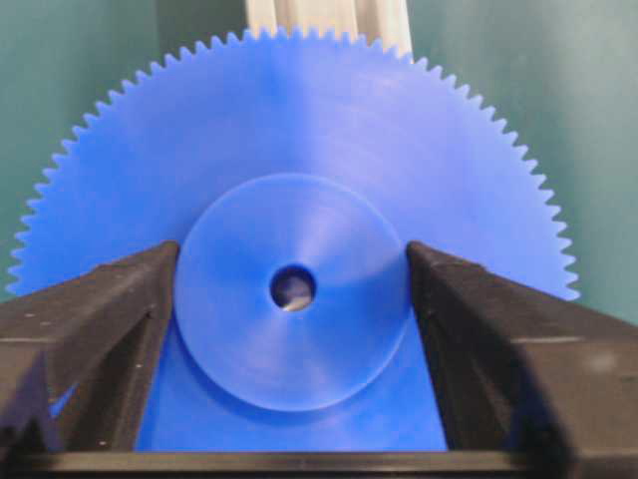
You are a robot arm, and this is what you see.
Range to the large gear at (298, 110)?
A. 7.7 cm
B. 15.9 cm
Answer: B. 15.9 cm
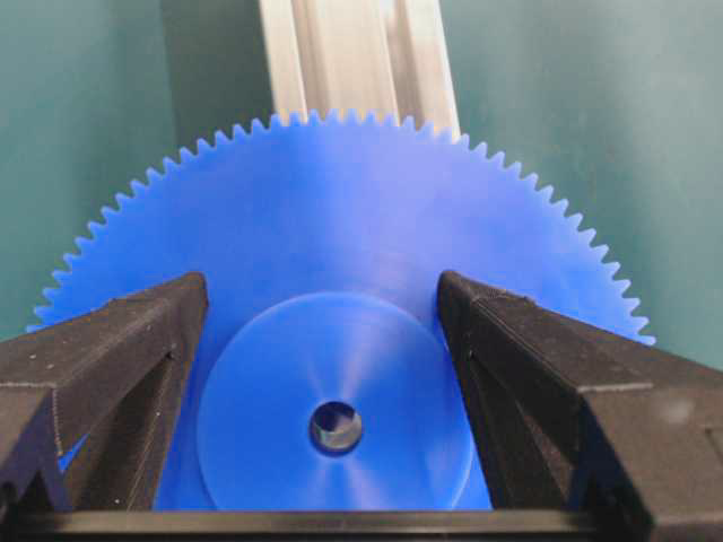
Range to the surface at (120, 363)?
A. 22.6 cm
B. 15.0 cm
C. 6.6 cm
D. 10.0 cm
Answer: D. 10.0 cm
